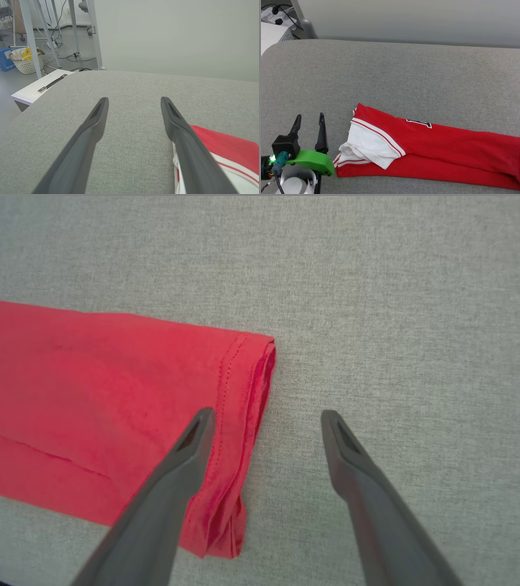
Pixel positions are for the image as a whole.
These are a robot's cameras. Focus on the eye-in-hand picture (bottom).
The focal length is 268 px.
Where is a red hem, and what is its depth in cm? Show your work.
Position in the image: (236, 414)
Opposite edges: (209, 554), (252, 339)
Apparent size = √((252 − 209)² + (554 − 339)²) = 219 px
Physical size ≈ 11.5 cm
Distance from the camera = focal length × physical size ÷ apparent size = 268 × 11.5 ÷ 219 = 14.1 cm
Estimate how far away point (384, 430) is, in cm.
13.8
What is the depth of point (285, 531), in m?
0.143
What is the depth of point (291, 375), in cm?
14.9
